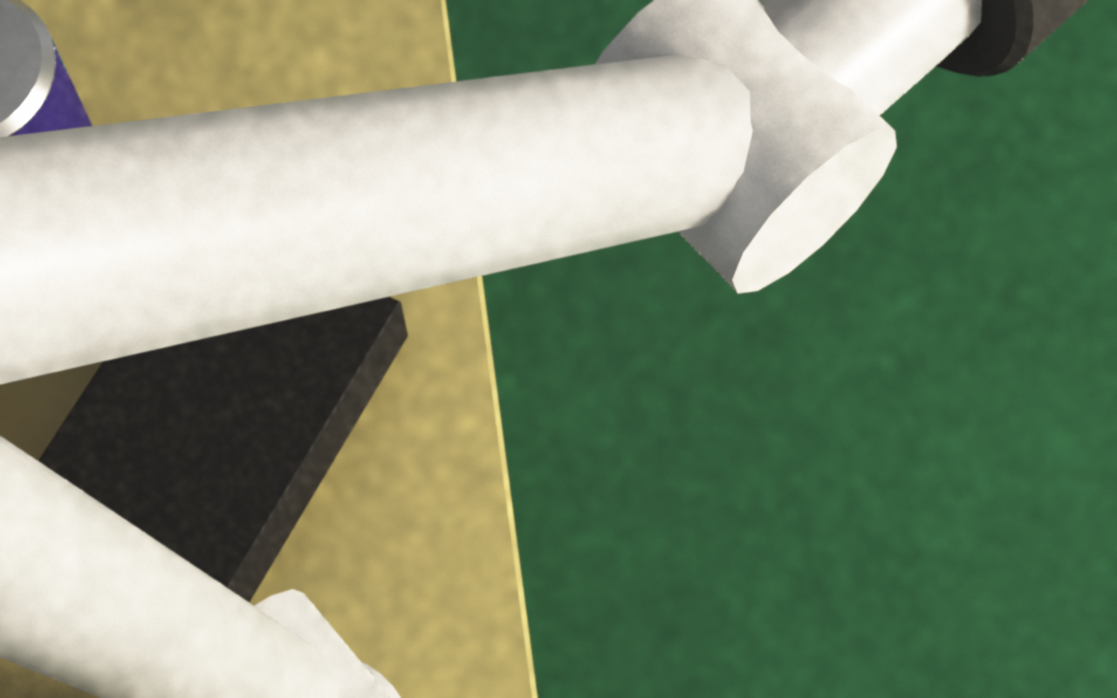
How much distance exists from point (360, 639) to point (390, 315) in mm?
129

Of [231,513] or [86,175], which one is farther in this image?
[231,513]

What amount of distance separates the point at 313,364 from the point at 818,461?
28.77 inches

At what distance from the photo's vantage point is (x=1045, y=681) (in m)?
1.42

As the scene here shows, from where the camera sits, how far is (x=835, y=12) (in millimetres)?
499

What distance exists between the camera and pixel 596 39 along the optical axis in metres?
1.62

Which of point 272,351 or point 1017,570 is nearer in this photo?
point 272,351

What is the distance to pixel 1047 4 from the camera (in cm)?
51.3

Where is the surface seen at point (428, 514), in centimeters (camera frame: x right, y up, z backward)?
(-5.3, -6.7, -82.8)

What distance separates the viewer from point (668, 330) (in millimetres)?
1524

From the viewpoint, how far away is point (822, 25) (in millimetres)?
497

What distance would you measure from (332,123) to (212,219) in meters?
0.04

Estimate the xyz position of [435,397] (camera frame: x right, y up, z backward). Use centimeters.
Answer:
(-5.1, -2.0, -84.7)

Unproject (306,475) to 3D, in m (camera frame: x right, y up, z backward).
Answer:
(-0.100, -0.050, -0.809)

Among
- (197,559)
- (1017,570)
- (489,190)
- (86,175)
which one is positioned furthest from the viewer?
(1017,570)

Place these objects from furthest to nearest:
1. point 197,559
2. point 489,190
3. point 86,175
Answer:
point 197,559 → point 489,190 → point 86,175

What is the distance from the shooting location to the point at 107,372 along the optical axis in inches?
32.04

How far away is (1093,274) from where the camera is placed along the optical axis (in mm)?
1536

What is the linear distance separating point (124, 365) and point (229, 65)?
0.541 feet

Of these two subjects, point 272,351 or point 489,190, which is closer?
point 489,190

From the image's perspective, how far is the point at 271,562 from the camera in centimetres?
81.8

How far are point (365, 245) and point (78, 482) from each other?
1.446ft

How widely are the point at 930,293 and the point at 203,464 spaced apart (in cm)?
84.9
